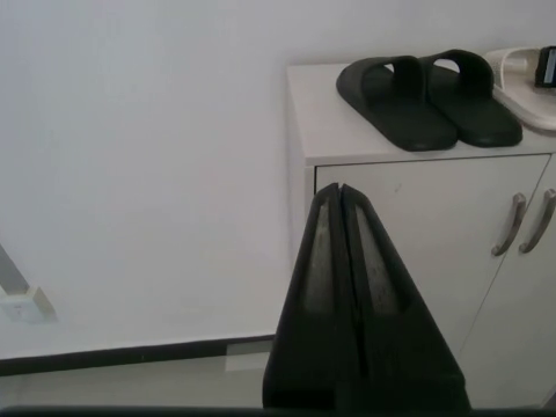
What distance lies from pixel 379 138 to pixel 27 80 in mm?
470

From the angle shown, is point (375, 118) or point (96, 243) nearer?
point (375, 118)

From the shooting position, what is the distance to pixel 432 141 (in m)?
0.31

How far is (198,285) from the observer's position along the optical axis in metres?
0.76

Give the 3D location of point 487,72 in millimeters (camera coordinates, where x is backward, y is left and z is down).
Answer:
(-379, -218, -142)

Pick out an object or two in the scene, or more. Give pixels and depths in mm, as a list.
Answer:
- doors (426, 242): 382 mm

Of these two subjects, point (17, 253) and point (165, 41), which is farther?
point (17, 253)

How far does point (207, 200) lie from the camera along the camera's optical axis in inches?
25.32

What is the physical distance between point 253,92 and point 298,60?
0.251 ft

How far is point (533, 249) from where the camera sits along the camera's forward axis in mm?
408

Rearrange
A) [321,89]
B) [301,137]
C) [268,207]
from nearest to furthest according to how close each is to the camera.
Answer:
[301,137]
[321,89]
[268,207]

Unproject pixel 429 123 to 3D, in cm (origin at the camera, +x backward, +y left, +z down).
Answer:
(-33.0, -13.5, -7.6)

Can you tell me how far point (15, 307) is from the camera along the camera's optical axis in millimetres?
736

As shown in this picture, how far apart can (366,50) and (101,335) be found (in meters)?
0.77

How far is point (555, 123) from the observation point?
0.33 meters

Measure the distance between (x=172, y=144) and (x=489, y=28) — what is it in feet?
1.61

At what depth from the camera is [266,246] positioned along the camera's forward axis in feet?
2.32

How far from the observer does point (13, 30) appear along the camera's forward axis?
489 mm
